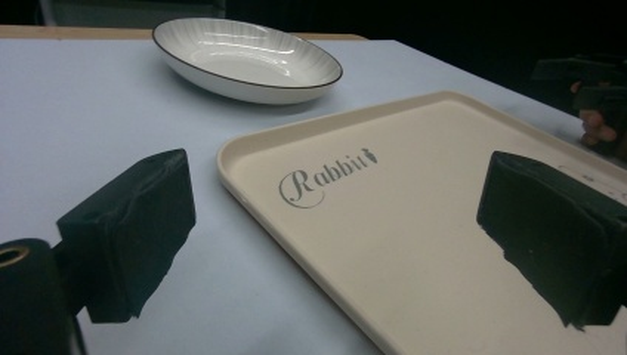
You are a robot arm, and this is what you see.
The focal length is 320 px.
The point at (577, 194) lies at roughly 6.8cm from the camera.
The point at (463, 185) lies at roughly 26.0cm from the camera.
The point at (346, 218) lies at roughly 19.1cm from the camera.
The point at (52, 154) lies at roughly 17.3cm from the camera.
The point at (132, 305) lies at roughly 6.3cm from the camera.
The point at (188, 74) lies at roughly 25.3cm from the camera.
